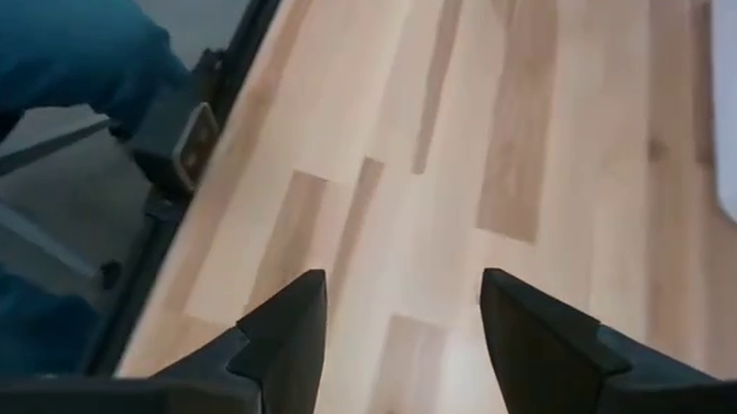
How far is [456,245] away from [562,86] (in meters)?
0.178

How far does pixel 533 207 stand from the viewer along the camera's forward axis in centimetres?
32.8

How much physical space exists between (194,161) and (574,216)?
26.8 cm

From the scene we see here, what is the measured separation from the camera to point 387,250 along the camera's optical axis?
295 mm

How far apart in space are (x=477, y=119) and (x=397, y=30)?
3.90 inches

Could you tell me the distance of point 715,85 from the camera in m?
0.399

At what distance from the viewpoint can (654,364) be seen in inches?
2.42

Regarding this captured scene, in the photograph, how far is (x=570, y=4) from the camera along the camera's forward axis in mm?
414

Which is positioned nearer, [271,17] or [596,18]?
[271,17]

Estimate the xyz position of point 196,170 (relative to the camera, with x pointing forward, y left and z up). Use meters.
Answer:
(0.268, 0.105, 0.022)

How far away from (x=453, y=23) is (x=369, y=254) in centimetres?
21.7

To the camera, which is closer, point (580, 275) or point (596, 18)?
point (580, 275)

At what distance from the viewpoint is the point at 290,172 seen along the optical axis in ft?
0.991

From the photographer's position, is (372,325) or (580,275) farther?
(580,275)

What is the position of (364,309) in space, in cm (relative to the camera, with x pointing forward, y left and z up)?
(27.8, 0.3, -6.5)

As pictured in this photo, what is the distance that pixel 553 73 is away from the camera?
38.0 cm

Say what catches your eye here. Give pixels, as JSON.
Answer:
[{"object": "blue-clad leg", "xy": [11, 89]}]

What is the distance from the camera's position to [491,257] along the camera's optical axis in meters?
0.307
